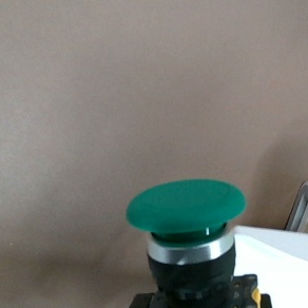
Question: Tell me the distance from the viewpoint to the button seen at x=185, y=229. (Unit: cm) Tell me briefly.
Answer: Roughly 12.5 cm.

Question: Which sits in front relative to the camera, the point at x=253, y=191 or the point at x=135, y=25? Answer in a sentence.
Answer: The point at x=135, y=25 is nearer.

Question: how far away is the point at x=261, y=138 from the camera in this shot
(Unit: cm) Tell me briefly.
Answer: 38.7 cm.

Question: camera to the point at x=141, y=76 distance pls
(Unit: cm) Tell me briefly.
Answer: Estimated at 36.6 cm.

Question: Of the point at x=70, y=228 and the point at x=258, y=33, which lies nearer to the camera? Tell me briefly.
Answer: The point at x=258, y=33.

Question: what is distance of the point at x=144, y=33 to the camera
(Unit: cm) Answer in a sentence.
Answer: I'd estimate 35.1 cm.

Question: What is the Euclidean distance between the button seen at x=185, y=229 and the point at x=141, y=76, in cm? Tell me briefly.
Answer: Around 25.8 cm.

